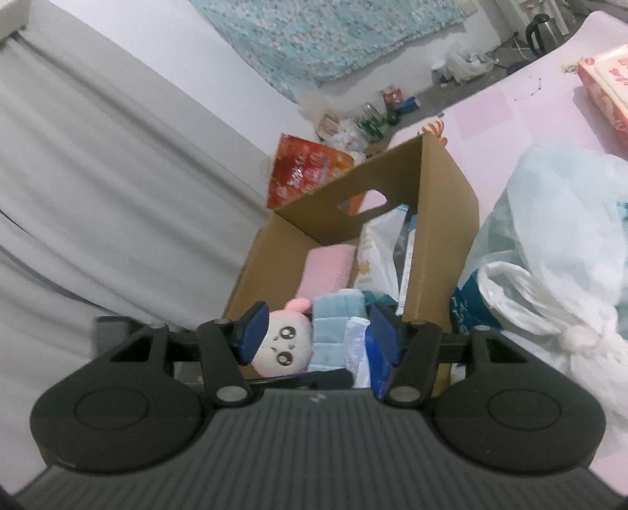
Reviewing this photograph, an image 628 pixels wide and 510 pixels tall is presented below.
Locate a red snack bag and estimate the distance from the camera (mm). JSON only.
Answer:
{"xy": [306, 172], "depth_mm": 1512}

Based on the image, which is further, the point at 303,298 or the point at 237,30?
the point at 237,30

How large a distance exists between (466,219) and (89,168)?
4.910 feet

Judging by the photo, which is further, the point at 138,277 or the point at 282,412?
the point at 138,277

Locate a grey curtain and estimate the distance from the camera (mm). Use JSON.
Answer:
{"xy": [117, 176], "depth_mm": 1161}

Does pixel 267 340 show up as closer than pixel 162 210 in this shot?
Yes

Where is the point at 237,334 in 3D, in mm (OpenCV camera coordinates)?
(-27, 32, 94)

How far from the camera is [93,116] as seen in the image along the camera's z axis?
1089 millimetres

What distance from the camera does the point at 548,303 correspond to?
0.12 m

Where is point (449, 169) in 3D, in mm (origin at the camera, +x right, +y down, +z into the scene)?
(135, -74, 273)

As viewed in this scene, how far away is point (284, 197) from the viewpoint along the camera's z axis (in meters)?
1.52

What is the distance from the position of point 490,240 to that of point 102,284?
1.34m

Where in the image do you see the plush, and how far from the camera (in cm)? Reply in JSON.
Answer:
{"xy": [283, 341], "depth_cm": 34.9}

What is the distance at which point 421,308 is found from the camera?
0.18m

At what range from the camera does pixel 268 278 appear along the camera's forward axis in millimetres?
436

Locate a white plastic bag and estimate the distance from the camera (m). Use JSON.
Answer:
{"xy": [550, 235], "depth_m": 0.136}

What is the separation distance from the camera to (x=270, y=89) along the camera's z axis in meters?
1.68

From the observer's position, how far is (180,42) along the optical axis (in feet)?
4.11

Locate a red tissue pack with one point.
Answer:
(605, 82)

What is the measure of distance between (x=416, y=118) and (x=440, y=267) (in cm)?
150.6

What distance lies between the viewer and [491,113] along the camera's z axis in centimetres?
37.7

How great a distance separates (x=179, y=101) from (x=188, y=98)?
0.06 meters
